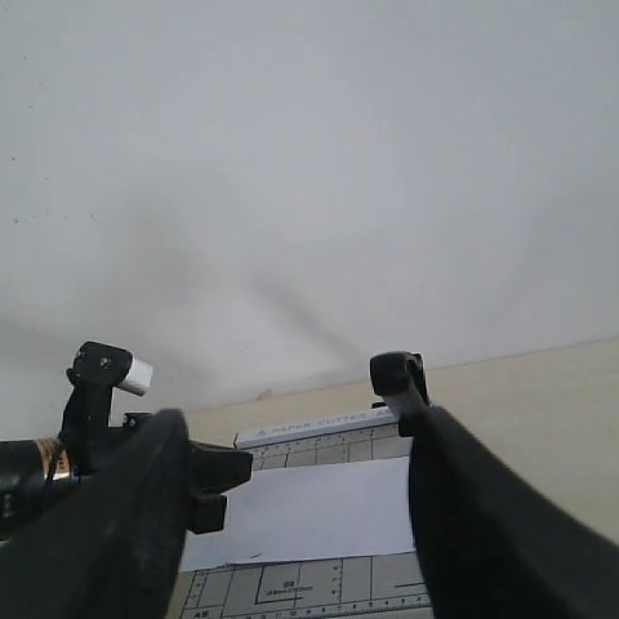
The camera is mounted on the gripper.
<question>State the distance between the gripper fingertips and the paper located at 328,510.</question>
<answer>405 mm</answer>
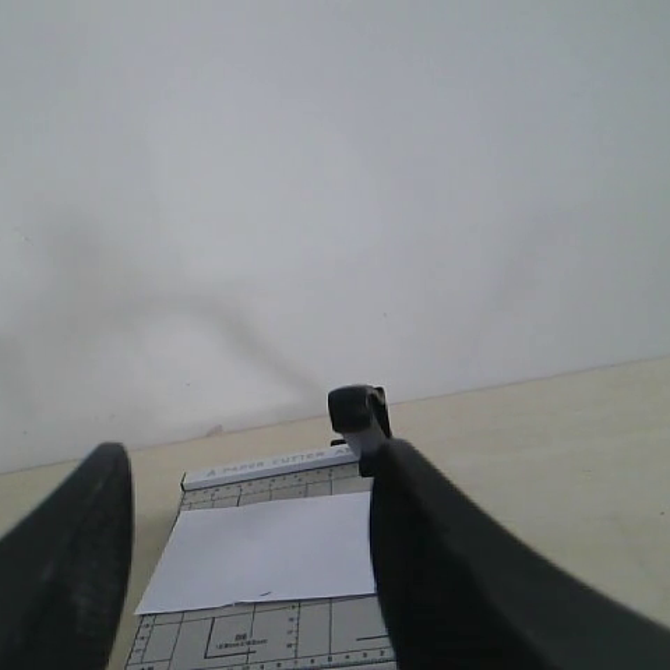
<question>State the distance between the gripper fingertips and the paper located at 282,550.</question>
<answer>411 mm</answer>
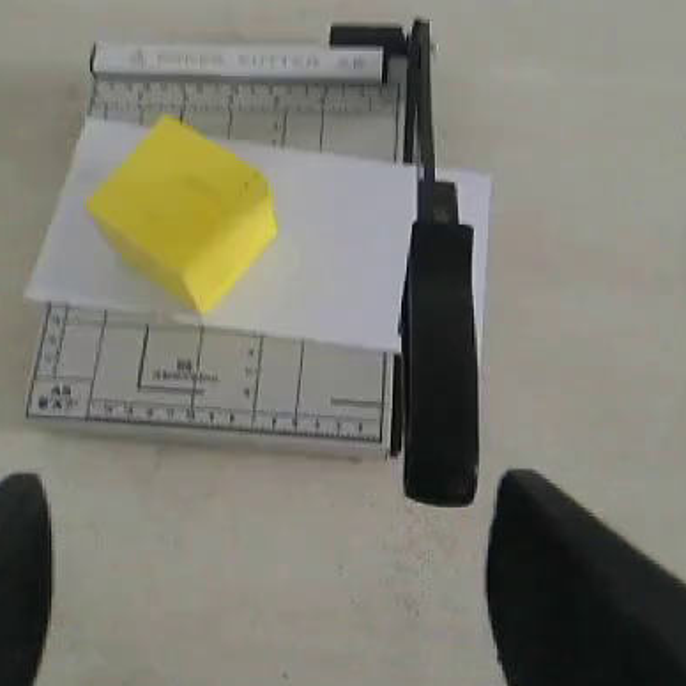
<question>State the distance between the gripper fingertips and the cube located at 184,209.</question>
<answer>282 mm</answer>
